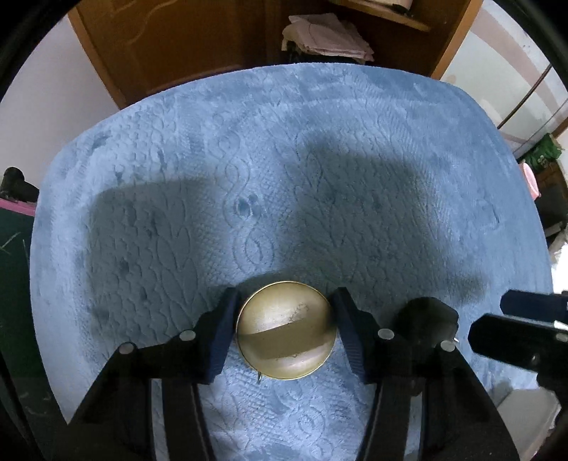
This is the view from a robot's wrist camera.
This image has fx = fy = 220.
Compare the blue plush mat at (x=320, y=160) with the round brass tin at (x=286, y=332): which one is closer to the camera?
the round brass tin

What's the depth of pixel (x=273, y=216) in this frame?
Looks like 12.9 centimetres.

Could you estimate how far pixel (x=343, y=214) is from the camera?
Roughly 13.1 centimetres.

Need depth of pixel (x=365, y=210) from the camera.
Roughly 13.3 centimetres.

Depth to pixel (x=303, y=190), please.
Depth: 13.4 centimetres.

In this picture, how far from the camera is pixel (x=109, y=154)?
14.0 centimetres or so.

Please report how much more distance separates the camera from pixel (x=173, y=98) than from pixel (x=369, y=256).
Estimated 3.3 centimetres.

